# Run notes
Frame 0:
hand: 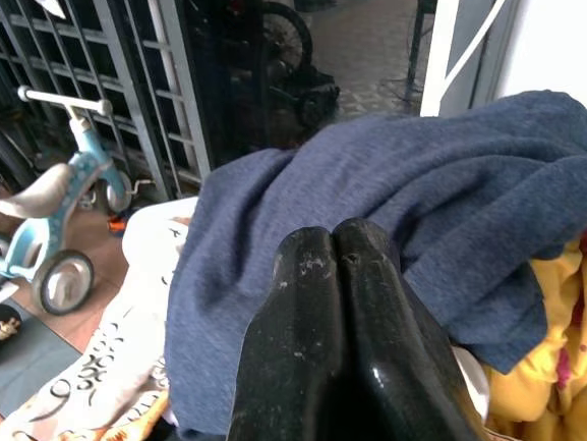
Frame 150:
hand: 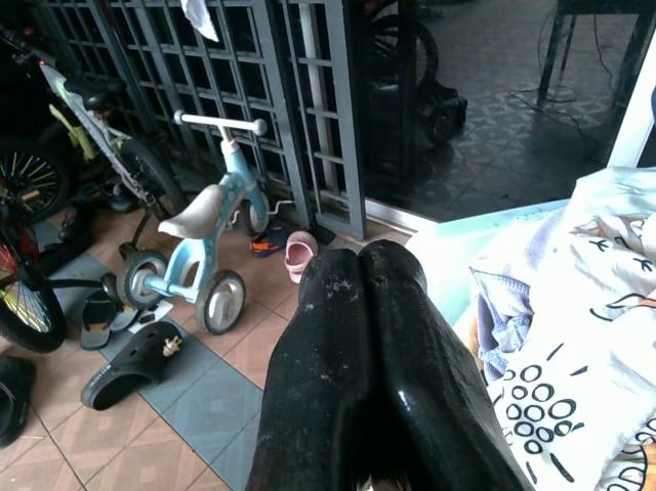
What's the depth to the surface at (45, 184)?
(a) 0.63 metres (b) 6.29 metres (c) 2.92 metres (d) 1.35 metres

d

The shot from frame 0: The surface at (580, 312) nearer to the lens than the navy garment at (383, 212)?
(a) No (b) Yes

a

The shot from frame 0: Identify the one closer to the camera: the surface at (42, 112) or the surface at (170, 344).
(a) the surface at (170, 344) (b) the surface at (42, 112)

a

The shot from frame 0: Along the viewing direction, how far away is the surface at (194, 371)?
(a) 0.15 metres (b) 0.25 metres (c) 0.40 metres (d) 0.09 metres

a

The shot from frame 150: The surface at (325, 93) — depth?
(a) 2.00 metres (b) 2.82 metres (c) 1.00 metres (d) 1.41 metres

c

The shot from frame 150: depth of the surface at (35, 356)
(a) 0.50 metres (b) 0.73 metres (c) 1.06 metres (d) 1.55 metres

c

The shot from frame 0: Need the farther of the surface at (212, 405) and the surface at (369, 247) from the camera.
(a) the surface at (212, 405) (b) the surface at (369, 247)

a

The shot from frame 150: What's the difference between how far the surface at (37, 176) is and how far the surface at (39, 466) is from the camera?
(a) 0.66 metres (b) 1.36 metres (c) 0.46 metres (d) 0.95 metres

c

